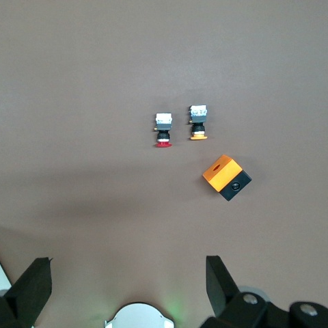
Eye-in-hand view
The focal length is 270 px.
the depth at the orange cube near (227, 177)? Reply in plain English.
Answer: Depth: 580 mm.
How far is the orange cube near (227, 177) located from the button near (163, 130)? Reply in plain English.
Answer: Close to 177 mm.
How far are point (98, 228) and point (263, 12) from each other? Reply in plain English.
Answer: I get 634 mm.
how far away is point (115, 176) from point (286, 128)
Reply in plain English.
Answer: Approximately 423 mm.
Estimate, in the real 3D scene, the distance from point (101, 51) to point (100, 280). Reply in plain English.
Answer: I get 578 mm.
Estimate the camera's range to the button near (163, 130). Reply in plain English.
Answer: Around 613 mm.
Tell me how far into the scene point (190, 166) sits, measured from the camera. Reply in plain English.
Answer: Approximately 650 mm.
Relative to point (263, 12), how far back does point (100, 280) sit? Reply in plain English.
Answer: Point (100, 280) is farther by 102 mm.
